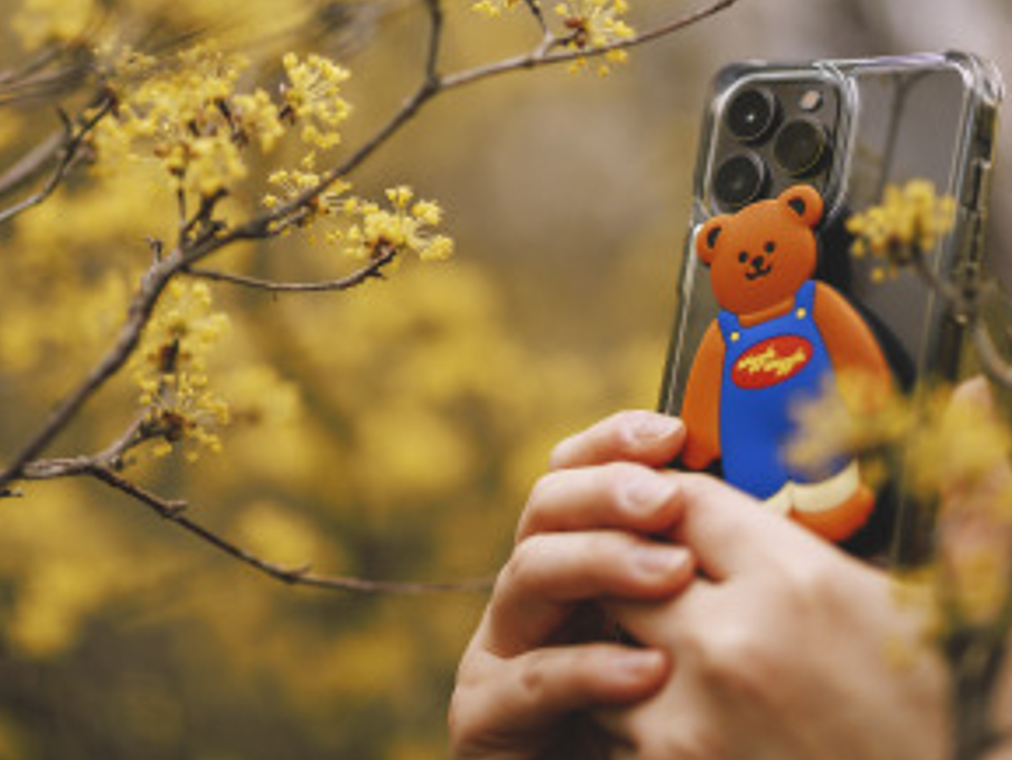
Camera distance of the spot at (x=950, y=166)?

0.339 m.

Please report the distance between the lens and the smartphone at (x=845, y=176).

0.360 m.

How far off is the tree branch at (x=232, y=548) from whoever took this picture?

0.349 m.

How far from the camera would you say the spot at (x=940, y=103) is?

0.348 m.

